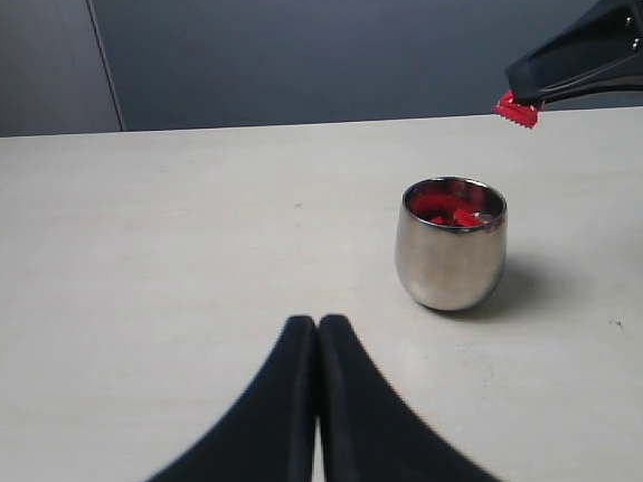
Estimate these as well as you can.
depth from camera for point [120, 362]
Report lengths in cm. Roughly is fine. About 39 centimeters.
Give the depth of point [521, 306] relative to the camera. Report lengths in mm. About 418 millimeters.
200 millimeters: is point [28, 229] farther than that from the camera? Yes.
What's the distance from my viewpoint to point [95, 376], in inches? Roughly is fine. About 15 inches.
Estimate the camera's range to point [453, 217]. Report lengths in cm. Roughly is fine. About 44 centimeters.
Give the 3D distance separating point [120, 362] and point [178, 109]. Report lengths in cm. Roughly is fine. About 72 centimeters.
